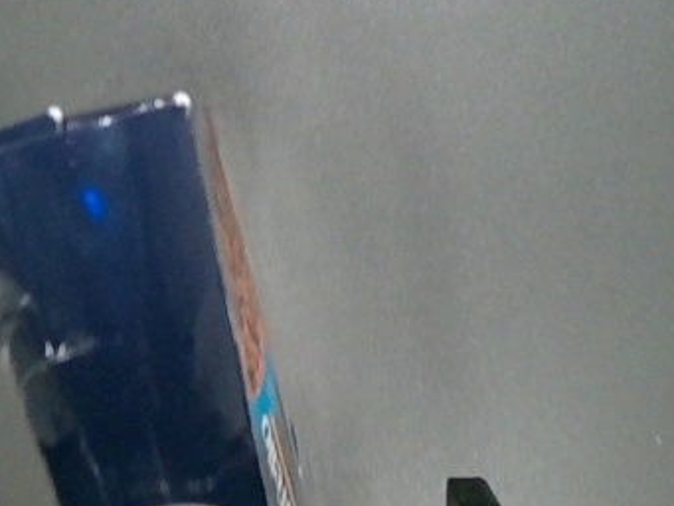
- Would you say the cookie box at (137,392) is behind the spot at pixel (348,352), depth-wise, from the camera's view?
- no
